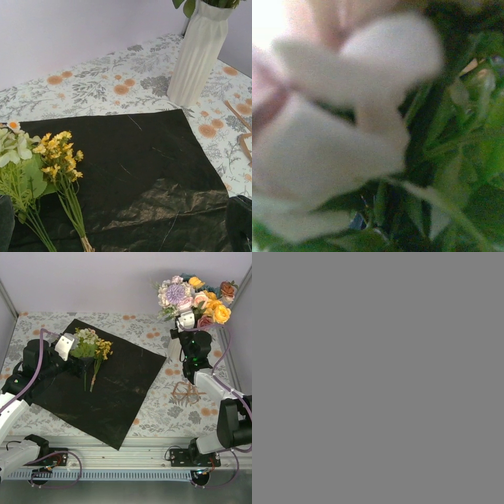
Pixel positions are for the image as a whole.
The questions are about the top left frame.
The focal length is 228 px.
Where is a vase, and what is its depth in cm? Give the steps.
Pixel: (199, 52)
Opposite edges: (181, 47), (216, 60)
Size in pixels = √((216 − 181)² + (60 − 47)²) = 37 px
Real size ≈ 8.1 cm
Distance = focal length × real size / size in pixels = 228 × 8.1 / 37 = 49.9 cm
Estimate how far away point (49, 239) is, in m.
0.348
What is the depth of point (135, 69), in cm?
67.1
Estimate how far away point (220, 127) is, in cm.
54.1
